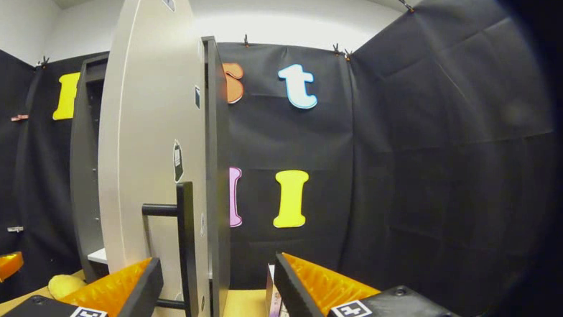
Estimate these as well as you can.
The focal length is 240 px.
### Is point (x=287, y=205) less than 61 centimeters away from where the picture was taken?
Nope

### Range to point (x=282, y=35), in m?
That's 1.113 meters.

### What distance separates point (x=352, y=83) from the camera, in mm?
It's about 1105 millimeters away.

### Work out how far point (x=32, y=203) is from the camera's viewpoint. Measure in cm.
Around 59.2 centimeters.

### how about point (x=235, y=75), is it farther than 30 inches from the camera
Yep

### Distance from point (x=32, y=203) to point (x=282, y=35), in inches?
They're about 65.7 inches apart.

